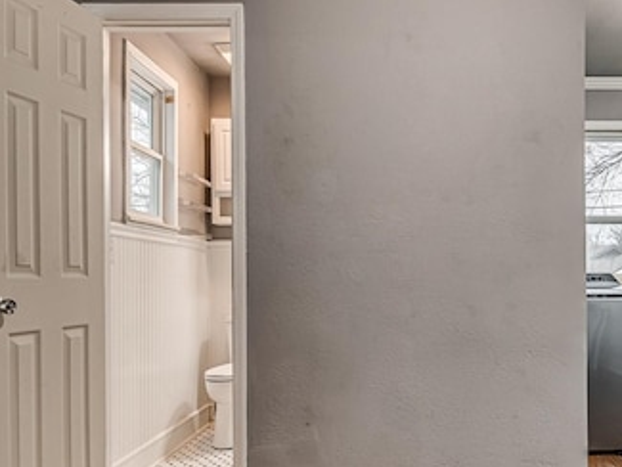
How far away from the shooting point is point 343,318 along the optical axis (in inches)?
100

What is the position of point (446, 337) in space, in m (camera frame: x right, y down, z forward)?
(0.58, 0.44, 2.49)

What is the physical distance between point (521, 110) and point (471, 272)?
28.2 inches

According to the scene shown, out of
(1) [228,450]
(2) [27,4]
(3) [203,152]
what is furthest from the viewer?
(3) [203,152]

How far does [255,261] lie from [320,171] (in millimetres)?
466

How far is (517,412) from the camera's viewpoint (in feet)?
7.96

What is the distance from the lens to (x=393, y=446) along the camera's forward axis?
8.15 ft

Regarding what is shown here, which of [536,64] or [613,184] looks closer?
[536,64]

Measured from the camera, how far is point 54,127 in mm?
2446

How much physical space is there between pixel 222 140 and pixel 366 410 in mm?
2555

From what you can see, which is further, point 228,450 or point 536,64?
point 228,450

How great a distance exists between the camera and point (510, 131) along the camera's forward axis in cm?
250

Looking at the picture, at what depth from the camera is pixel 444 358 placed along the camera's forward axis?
8.14 feet

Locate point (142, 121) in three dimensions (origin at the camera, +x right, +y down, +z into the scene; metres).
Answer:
(-0.93, -0.63, 3.71)

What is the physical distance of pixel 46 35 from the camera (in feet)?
8.00

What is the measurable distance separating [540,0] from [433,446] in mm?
1925

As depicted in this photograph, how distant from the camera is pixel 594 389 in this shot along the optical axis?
342 cm

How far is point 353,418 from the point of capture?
252cm

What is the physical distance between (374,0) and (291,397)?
169cm

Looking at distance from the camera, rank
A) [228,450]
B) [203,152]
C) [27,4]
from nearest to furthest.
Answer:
[27,4] < [228,450] < [203,152]

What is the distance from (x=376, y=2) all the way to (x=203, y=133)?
220 cm

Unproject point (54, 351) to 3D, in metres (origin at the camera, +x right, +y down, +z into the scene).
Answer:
(-0.92, 0.44, 2.37)
